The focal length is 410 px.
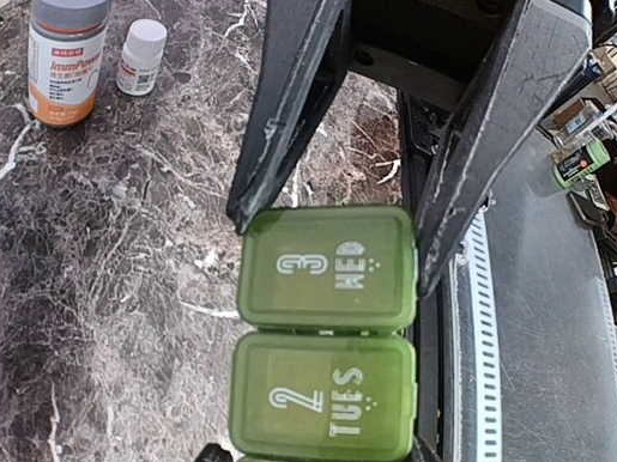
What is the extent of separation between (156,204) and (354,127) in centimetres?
23.2

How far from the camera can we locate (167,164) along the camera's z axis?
0.959 feet

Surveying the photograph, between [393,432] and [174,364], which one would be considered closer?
[393,432]

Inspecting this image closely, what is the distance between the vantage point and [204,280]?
26.6cm

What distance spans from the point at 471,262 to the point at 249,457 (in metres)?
0.381

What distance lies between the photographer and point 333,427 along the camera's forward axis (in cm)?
7.9

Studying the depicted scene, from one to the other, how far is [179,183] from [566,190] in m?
0.706

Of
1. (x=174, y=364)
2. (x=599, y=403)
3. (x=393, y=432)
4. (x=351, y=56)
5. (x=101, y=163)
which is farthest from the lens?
(x=599, y=403)

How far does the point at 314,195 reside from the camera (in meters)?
0.350

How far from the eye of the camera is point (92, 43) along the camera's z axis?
213 mm

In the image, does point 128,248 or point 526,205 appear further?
point 526,205

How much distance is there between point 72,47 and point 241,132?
0.543ft

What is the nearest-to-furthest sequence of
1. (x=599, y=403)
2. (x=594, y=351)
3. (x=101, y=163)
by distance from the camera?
(x=101, y=163), (x=599, y=403), (x=594, y=351)

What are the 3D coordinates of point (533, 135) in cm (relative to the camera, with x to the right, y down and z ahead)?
(44.5, -19.0, 71.7)

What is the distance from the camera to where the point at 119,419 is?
0.198 metres

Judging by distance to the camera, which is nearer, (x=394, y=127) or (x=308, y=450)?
(x=308, y=450)

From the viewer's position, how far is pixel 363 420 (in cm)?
7.9

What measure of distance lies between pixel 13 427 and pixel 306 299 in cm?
19.9

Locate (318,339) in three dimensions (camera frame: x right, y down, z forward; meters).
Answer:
(0.002, 0.023, 0.087)

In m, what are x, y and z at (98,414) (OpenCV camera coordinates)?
(-0.117, 0.102, 0.194)

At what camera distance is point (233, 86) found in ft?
1.195

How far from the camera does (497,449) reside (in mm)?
317

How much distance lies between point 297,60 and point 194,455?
0.715ft
